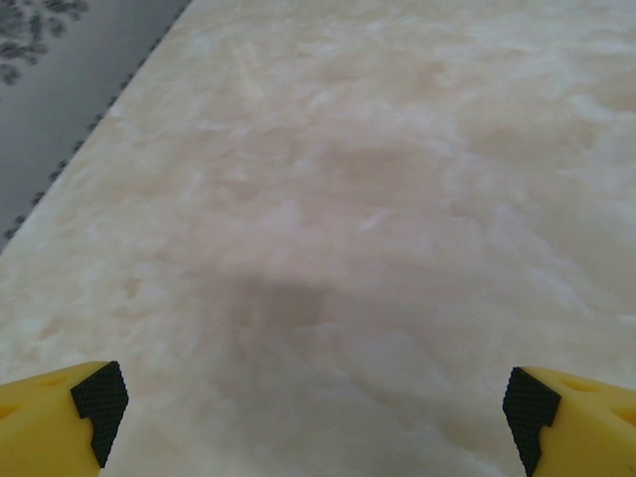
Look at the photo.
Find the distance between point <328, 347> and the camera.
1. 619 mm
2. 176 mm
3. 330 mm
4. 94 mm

2

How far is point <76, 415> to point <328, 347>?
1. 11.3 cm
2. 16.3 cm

1

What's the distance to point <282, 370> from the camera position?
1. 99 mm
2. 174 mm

2

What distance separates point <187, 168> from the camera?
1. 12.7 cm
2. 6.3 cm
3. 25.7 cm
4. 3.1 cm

3

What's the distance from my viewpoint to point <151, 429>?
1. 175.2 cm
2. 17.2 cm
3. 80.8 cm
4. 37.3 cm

2

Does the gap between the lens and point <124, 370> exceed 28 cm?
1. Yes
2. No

2

